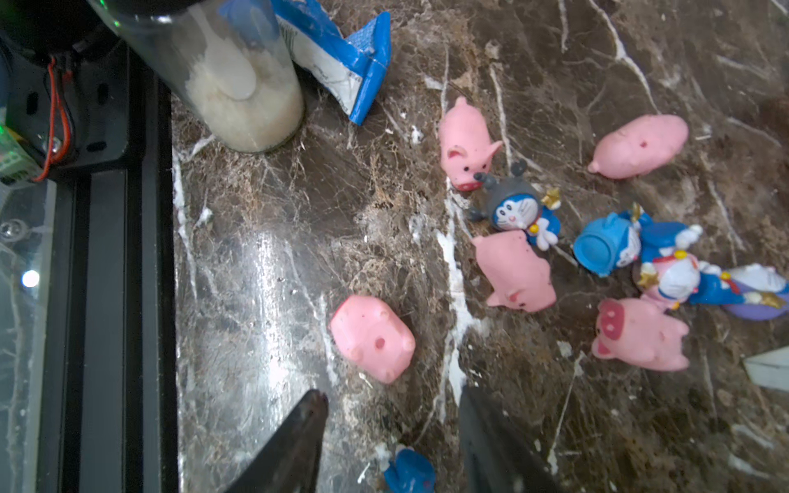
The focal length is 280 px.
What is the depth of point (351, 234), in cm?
17.2
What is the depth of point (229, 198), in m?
0.174
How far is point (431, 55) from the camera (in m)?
0.205
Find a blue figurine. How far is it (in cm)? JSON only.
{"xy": [410, 474], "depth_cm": 12.7}
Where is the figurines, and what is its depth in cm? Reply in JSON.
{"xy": [515, 210], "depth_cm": 15.2}
